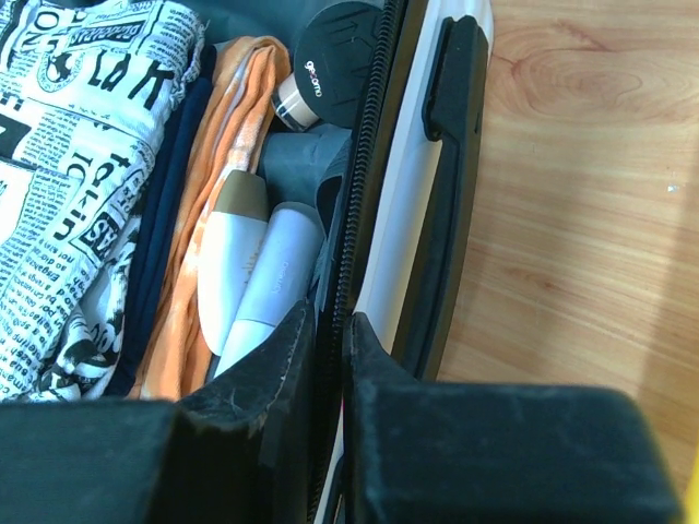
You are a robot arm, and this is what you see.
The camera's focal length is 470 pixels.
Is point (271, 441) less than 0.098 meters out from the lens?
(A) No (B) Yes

B

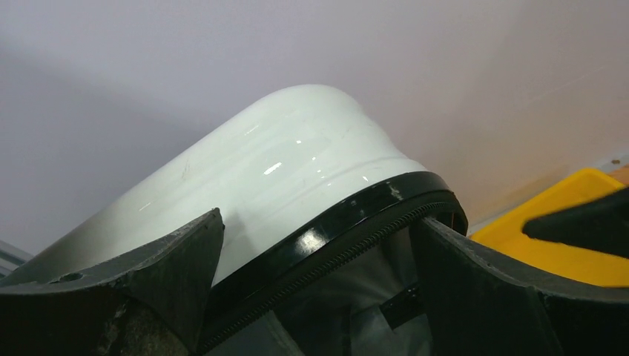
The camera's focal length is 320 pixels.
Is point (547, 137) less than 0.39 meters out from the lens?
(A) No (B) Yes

A

